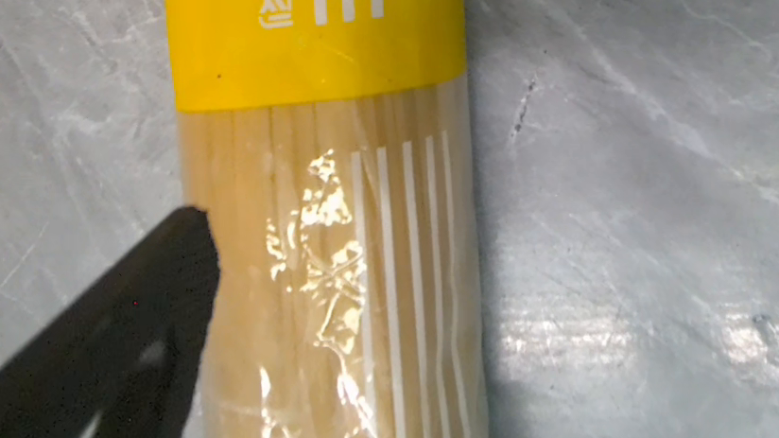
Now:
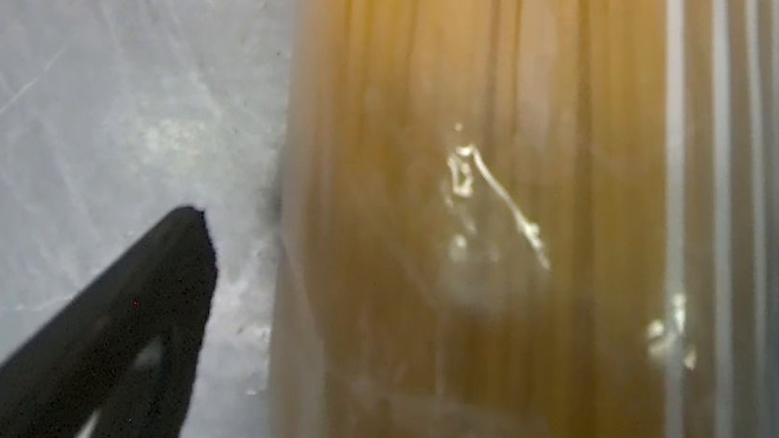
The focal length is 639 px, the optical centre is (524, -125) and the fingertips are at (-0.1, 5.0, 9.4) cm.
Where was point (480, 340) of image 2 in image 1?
[277, 375]
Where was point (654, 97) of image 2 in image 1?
[349, 235]
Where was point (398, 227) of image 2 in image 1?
[234, 317]
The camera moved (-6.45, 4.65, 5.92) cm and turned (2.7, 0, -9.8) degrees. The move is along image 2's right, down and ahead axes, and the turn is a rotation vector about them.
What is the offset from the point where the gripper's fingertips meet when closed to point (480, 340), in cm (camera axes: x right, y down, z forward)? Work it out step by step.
In image 1: (277, 375)
Lens distortion: small
Without the rotation = (277, 375) rotated by (-2.7, 0, 9.8) degrees = (181, 373)
Shift in x = 181 − 480 = -299 px
Pixels from centre = 181 − 524 = -343 px
Depth = (focal length × move right − pixels from centre × move ahead) ÷ shift = (639 × (-6.45) − (-343) × 5.92) ÷ (-299) = (-4121.55 − (-2030.56)) ÷ (-299) = -2090.99 ÷ (-299) = 7.0 cm
Right of the camera ≈ -0.5 cm
Down from the camera ≈ 4.8 cm
From the fingertips = (right, down, depth) − fingertips = (-0.5, 4.8, 7.0) − (-0.1, 5.0, 9.4) = (-0.4, -0.2, -2.4) cm
Is that point where the fingertips would close? maybe
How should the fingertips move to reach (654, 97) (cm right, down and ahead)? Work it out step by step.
In image 1: (349, 235)
Lens distortion: small
Without the rotation = (349, 235) rotated by (-2.7, 0, 9.8) degrees = (281, 239)
Shift in x = 281 − 654 = -373 px
Pixels from centre = 281 − 524 = -243 px
Depth = (focal length × move right − pixels from centre × move ahead) ÷ shift = (639 × (-6.45) − (-243) × 5.92) ÷ (-373) = (-4121.55 − (-1438.56)) ÷ (-373) = -2682.99 ÷ (-373) = 7.2 cm
Right of the camera ≈ 1.5 cm
Down from the camera ≈ 2.3 cm
From the fingertips = (right, down, depth) − fingertips = (1.5, 2.3, 7.2) − (-0.1, 5.0, 9.4) = (1.6, -2.7, -2.2) cm
Is that point where the fingertips would close? no
